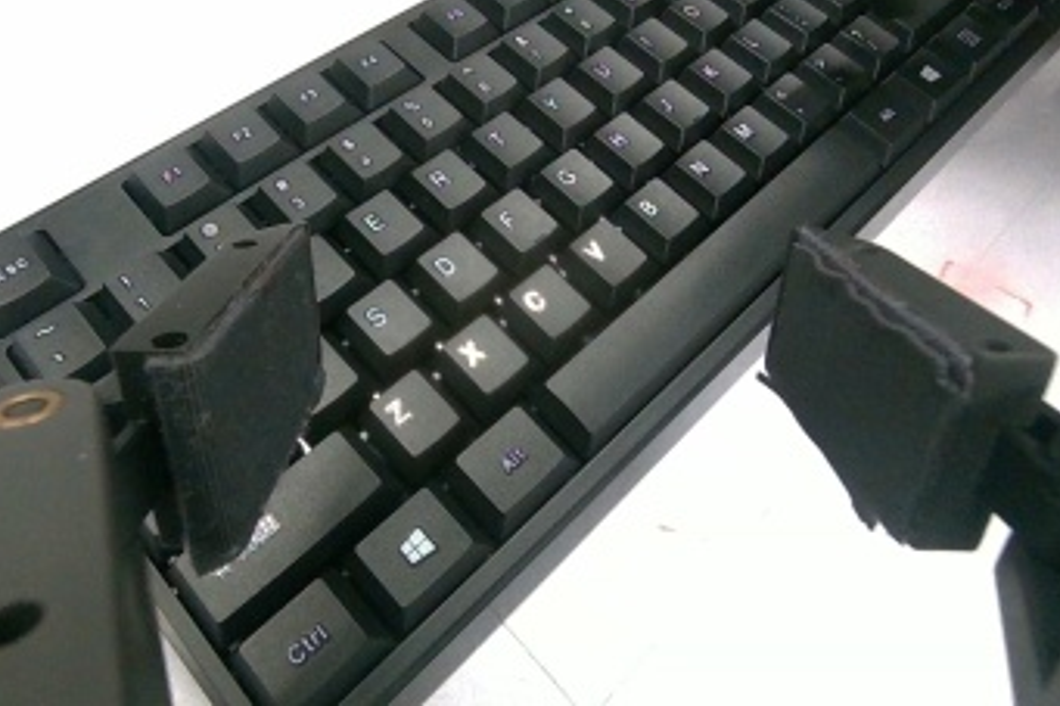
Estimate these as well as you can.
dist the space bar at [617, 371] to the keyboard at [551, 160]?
5.8 centimeters
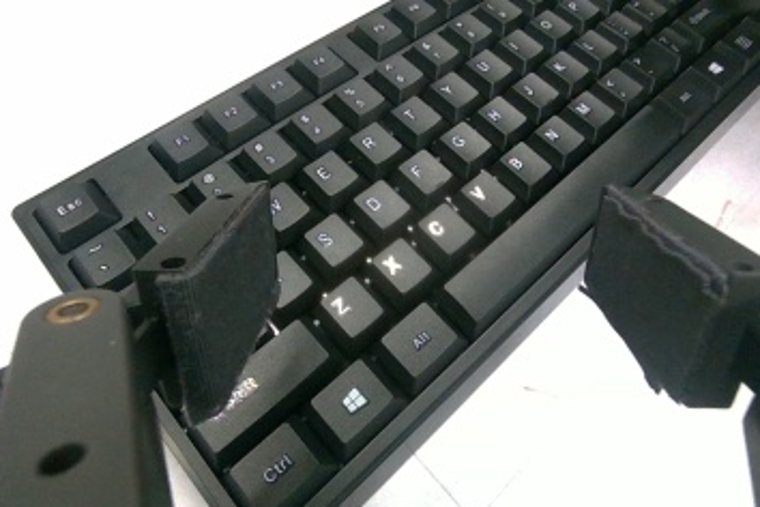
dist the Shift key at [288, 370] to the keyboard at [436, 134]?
9.2 centimeters
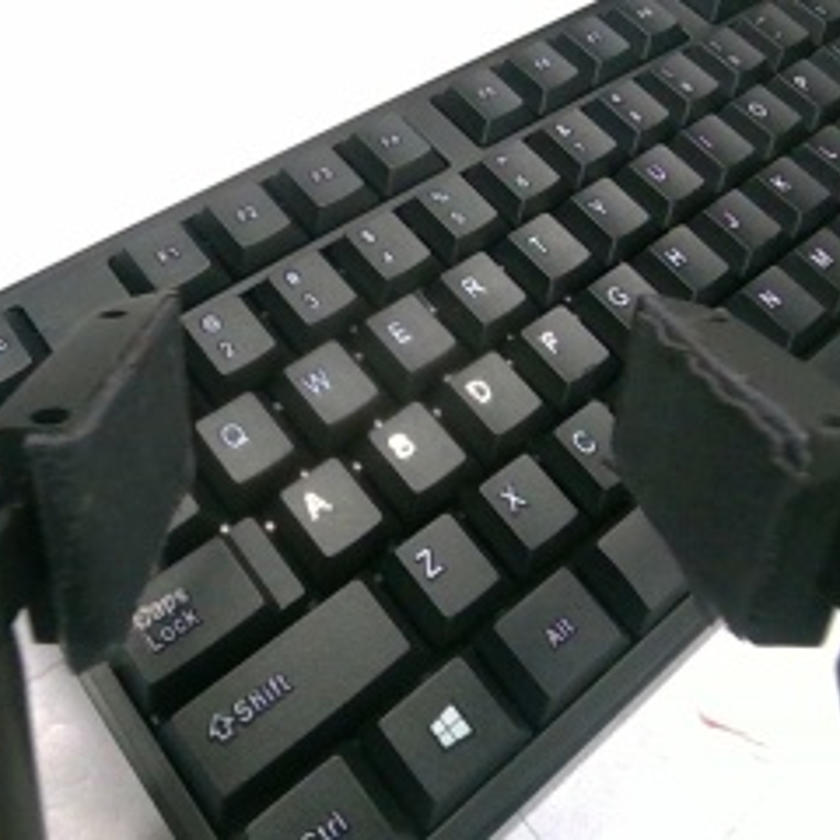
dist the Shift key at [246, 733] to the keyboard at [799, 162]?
17.5 centimeters
